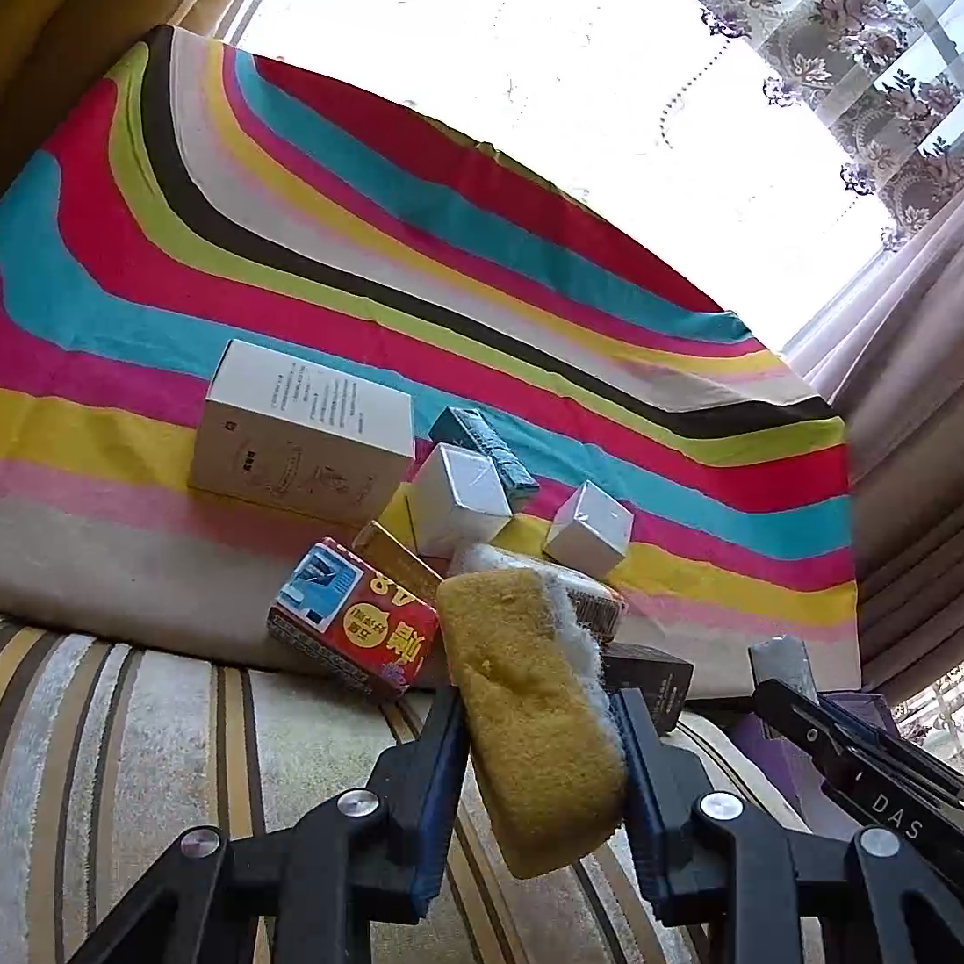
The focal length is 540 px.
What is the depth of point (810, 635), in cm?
51.0
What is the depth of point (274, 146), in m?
0.38
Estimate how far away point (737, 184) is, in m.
0.61
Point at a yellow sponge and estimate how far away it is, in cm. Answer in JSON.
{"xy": [528, 744], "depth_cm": 9.7}
